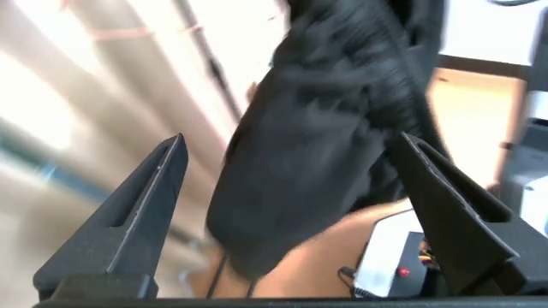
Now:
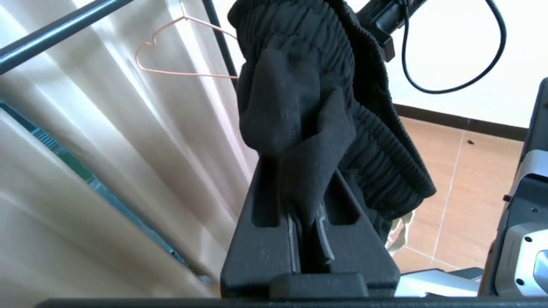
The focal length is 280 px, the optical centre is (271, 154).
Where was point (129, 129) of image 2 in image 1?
[80, 103]
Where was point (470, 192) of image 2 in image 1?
[445, 129]
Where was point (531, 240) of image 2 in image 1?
[532, 189]
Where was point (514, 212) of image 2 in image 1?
[518, 161]
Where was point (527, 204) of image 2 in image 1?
[528, 151]
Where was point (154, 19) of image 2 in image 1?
out of view
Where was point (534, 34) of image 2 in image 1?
out of view
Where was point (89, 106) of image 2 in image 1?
[21, 81]
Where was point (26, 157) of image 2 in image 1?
out of view
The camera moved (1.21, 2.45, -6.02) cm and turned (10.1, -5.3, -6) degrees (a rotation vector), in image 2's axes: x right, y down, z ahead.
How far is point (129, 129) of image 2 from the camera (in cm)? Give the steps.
Same point in image 1: (80, 103)
Lens distortion: small
Corrected for the turn = (80, 103) rotated by (-10.1, 5.3, 6) degrees = (123, 137)
Disparity in y = 137 - 129 = 8 px, too small to triangulate
Depth by eye ≈ 77.8 cm
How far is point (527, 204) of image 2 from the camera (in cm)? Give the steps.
Same point in image 1: (528, 151)
Lens distortion: small
Corrected for the turn = (528, 151) rotated by (-10.1, 5.3, 6) degrees = (583, 235)
Disparity in x = 583 - 527 = 56 px
Pixels from centre = 583 - 271 = 312 px
Depth = (focal length * move right - pixels from centre * move ahead) / disparity = (280 * 1.21 - 312 * (-6.02)) / 56 = (338.8 - (-1878.24)) / 56 = 2217.04 / 56 = 39.6 cm
